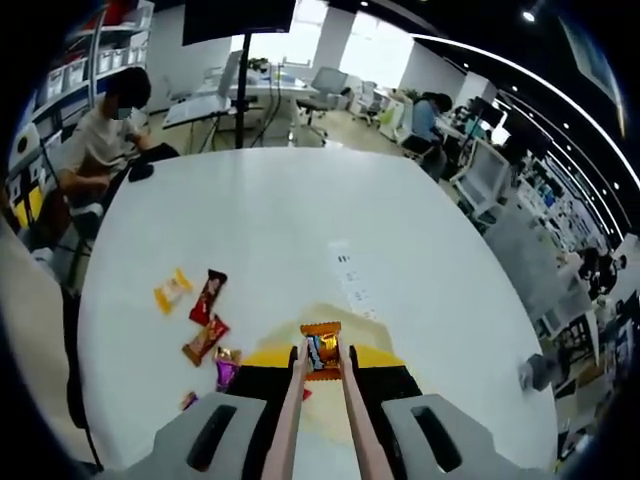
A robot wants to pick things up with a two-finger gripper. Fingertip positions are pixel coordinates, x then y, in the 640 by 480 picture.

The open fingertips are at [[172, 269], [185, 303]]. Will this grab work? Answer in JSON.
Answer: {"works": true}

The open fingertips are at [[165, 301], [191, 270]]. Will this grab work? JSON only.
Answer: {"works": false, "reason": "finger_hits_object"}

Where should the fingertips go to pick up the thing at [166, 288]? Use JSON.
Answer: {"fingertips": [[163, 277], [186, 308]]}

